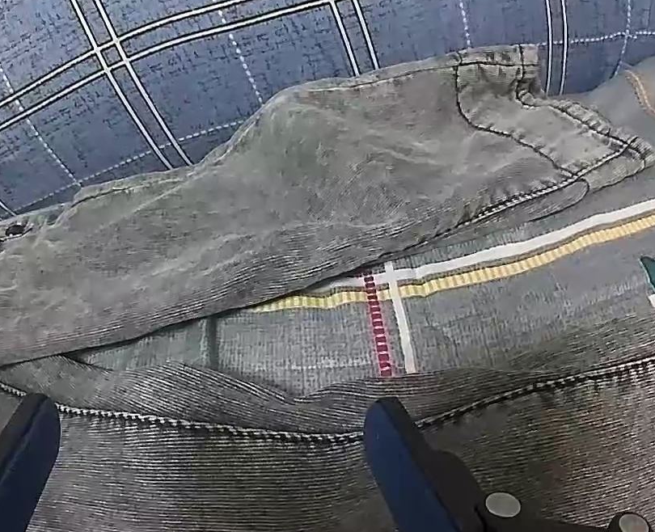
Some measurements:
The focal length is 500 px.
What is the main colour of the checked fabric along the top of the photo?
The checked fabric is blue.

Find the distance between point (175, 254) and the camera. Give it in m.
Point (175, 254) sits about 0.253 m away.

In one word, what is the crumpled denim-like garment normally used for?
Wearing

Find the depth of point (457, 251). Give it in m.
0.240 m.

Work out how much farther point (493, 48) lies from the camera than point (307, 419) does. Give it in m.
My estimate is 0.136 m.

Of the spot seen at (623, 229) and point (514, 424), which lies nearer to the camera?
I'd say point (514, 424).

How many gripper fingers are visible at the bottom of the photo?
Two fingers

